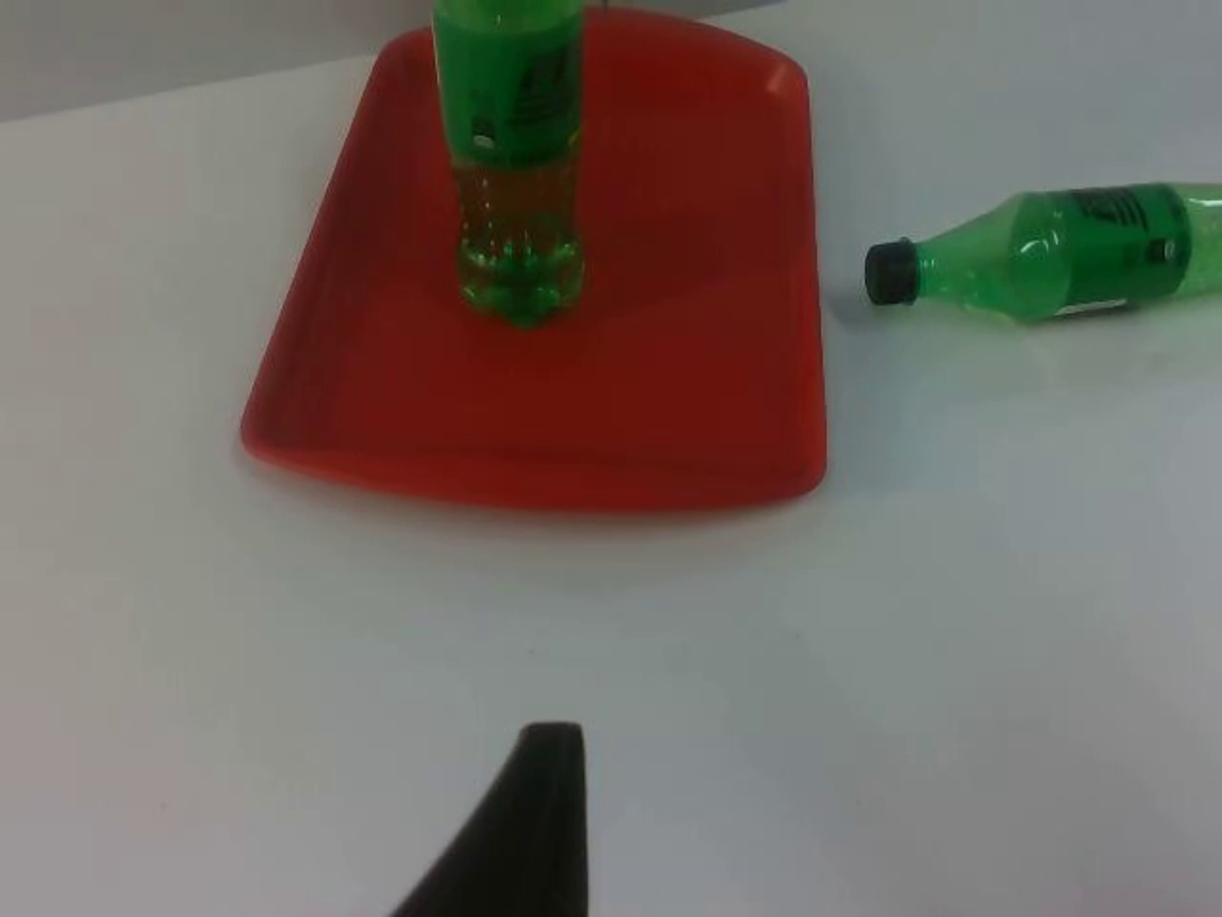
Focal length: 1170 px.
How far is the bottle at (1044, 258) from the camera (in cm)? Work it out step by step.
Physical span ≈ 5.8 cm
Edges: (1040, 194), (1049, 318)
Span in the image = √((1049 - 1040)² + (318 - 194)²) = 124 px
Depth = focal length × physical span / span in the image = 1170 × 5.8 / 124 = 54.7 cm
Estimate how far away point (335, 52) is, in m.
0.715
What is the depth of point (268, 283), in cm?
58.7
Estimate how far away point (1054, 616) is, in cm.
47.2
